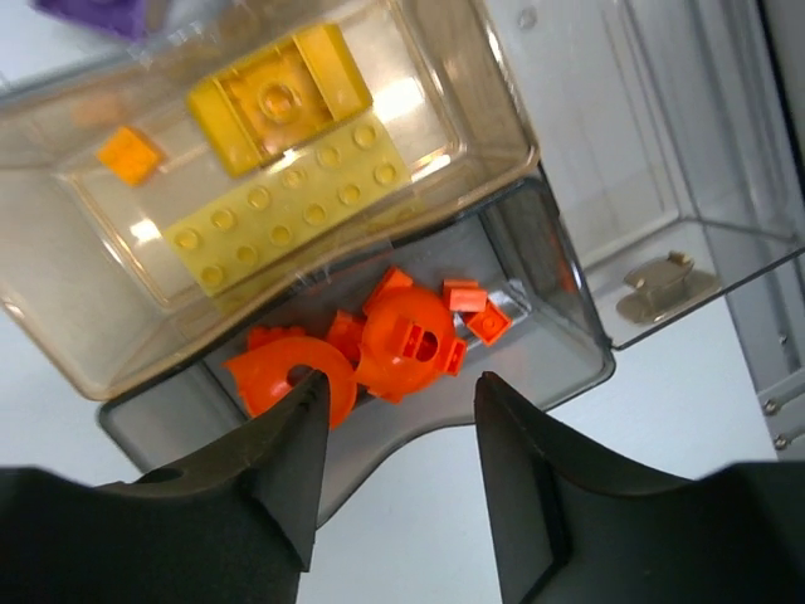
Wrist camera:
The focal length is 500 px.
Pulling a string tight with the yellow lego at (286, 93) as the anchor and the purple lego at (130, 19) as the far end, which way does it stretch in the image, left or right?
left
To get the purple lego at (130, 19) out of the picture by the shortest sideways route, do I slide it right or left?
left
